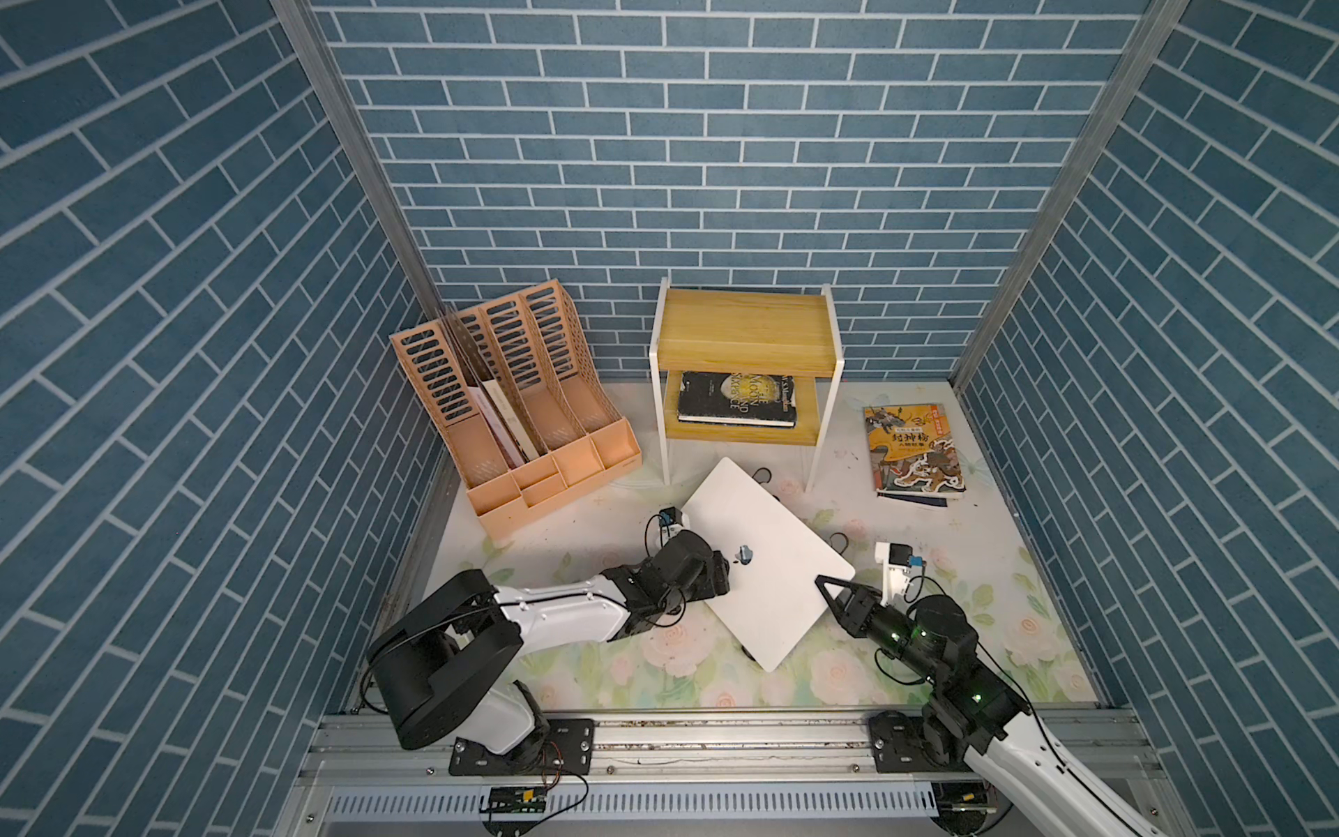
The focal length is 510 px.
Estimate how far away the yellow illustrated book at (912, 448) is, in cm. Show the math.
Endpoints: (870, 453), (954, 444)
True size ≈ 17.2 cm
Apparent size = √((954 - 870)² + (453 - 444)²) = 84 px
Distance = focal length × true size / apparent size = 510 × 17.2 / 84 = 104.4 cm
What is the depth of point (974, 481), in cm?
106.1
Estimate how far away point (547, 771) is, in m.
0.725
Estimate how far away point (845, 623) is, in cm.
72.3
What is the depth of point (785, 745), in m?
0.766
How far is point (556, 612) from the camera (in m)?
0.523
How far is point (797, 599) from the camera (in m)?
0.787
